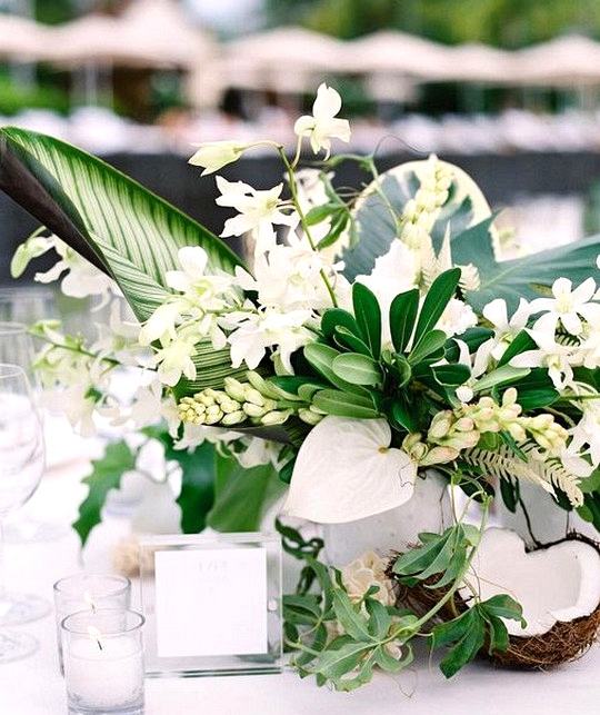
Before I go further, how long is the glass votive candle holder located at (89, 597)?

0.07 m

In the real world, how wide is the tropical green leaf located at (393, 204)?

0.14 m

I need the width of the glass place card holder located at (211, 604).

0.12 m

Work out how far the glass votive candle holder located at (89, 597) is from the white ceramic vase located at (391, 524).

0.25 m

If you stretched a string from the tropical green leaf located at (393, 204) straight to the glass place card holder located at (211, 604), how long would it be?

0.43 m

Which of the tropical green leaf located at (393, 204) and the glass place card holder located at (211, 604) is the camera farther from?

the tropical green leaf

